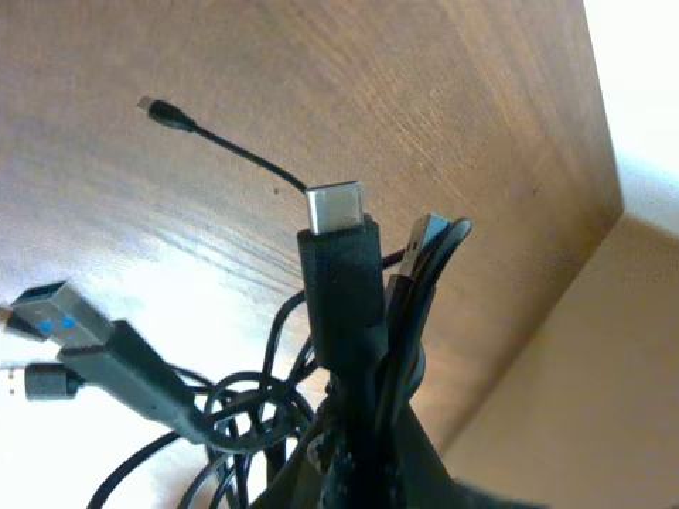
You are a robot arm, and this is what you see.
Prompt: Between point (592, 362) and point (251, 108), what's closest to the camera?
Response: Point (251, 108).

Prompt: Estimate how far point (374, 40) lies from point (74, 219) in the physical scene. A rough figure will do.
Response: 237 millimeters.

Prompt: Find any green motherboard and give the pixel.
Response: No green motherboard in view, so I can't say.

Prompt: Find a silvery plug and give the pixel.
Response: (335, 211)

